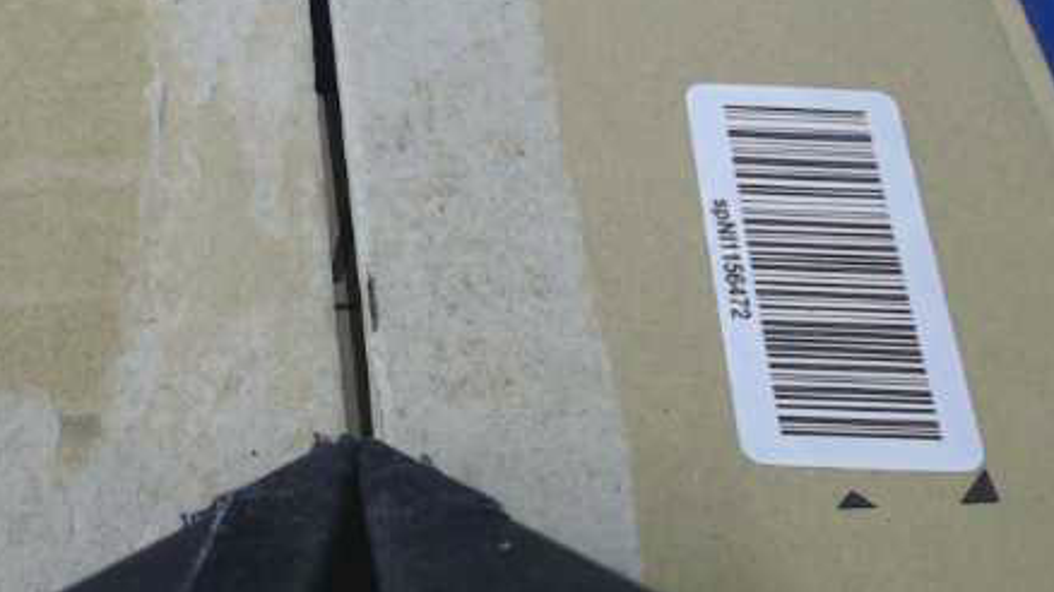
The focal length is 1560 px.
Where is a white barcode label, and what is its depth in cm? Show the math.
Location: (833, 306)
Opposite edges: (719, 295), (935, 261)
Apparent size = sqrt((935 - 719)^2 + (295 - 261)^2) = 219 px
True size ≈ 2.7 cm
Distance = focal length * true size / apparent size = 1560 * 2.7 / 219 = 19.2 cm
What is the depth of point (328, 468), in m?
0.150
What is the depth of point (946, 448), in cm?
17.0
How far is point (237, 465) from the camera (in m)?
0.167
